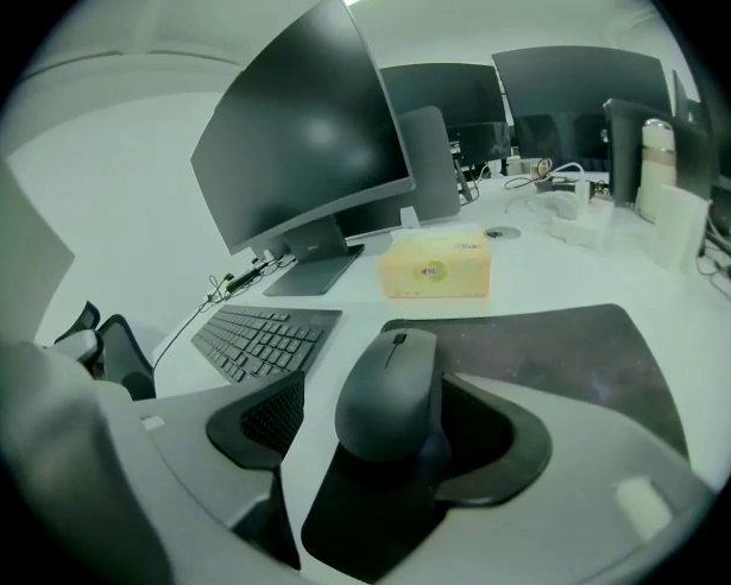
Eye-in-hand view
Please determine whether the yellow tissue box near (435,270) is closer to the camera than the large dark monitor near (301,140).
Yes.
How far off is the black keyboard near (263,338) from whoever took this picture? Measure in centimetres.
22.5 centimetres.
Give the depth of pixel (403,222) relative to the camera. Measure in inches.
16.2 inches.
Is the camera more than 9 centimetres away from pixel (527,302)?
Yes.
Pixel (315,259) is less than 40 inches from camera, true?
Yes.
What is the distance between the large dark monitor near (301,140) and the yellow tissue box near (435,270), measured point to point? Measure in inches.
10.1 inches.
